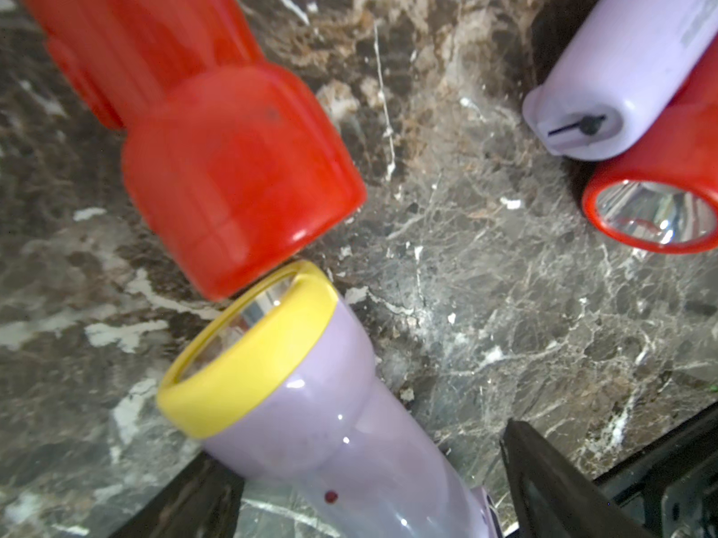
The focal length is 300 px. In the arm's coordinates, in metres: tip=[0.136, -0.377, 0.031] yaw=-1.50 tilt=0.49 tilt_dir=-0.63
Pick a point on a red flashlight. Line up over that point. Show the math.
Red flashlight: pixel (670, 197)
Where the gripper would land: (375, 438)
Error right in the image ≈ 0.099 m
Error up in the image ≈ 0.072 m
Image right, in the arm's axes = (cos(yaw), sin(yaw)) = (cos(-1.50), sin(-1.50)) = (0.071, -0.997)
Image up, in the arm's axes = (-sin(yaw), cos(yaw)) = (0.997, 0.071)
Move = error right × image right + error up × image up = 0.099 × (0.071, -0.997) + 0.072 × (0.997, 0.071) = (0.079, -0.094) m
New position = tip + move = (0.136, -0.377) + (0.079, -0.094) = (0.215, -0.471) m
Distance to move = √(0.079² + (-0.094)²) = 0.123 m
Lined up before the move (within 0.02 m)? 0.123 ≥ 0.02, so no
